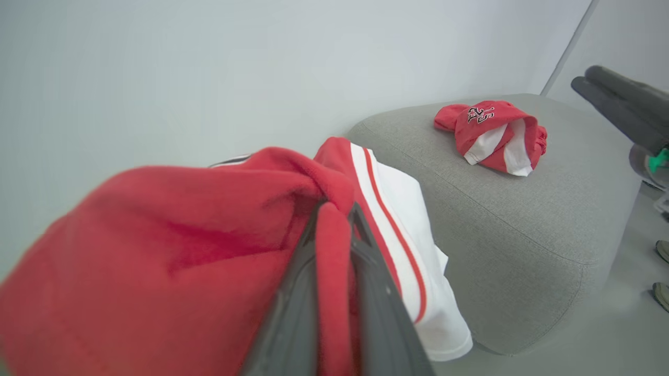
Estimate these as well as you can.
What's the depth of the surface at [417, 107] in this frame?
690 mm.

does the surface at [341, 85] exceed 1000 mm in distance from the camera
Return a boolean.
False

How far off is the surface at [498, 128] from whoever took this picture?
420 mm.

